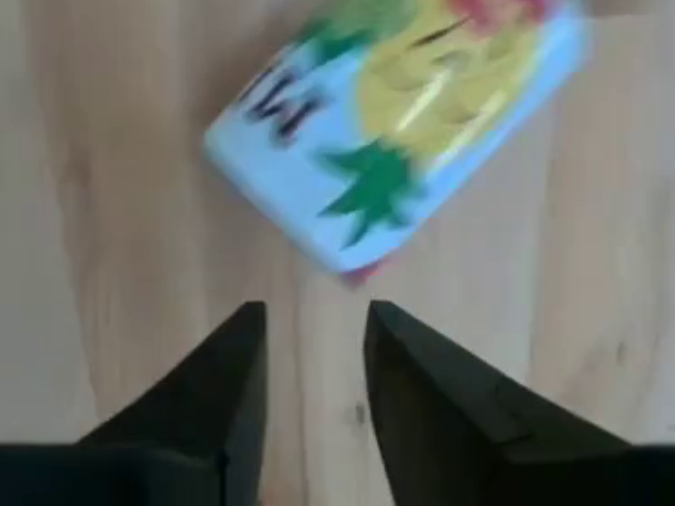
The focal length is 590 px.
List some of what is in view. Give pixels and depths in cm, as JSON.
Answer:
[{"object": "fallen pineapple-label can", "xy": [400, 73], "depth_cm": 14.1}]

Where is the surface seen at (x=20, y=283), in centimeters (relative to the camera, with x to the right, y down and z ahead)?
(-10.6, 1.0, 18.4)

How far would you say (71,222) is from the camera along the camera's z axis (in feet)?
0.597

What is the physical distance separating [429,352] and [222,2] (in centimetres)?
13.3

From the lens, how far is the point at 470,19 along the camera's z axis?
140 millimetres

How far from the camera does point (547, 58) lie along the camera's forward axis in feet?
0.486

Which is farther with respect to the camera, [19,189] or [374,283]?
[374,283]

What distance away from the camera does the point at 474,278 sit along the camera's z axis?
0.237 meters

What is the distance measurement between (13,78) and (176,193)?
0.060 metres

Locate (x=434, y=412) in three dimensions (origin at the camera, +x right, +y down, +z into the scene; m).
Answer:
(0.012, 0.020, 0.076)

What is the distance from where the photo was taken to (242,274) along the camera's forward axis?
207 mm

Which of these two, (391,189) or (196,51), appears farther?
(196,51)

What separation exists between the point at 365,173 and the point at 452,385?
81 millimetres

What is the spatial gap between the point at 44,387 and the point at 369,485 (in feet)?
0.468

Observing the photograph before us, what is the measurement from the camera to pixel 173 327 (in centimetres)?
20.7

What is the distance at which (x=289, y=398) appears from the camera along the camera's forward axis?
0.763 ft

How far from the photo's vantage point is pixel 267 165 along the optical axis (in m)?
0.142
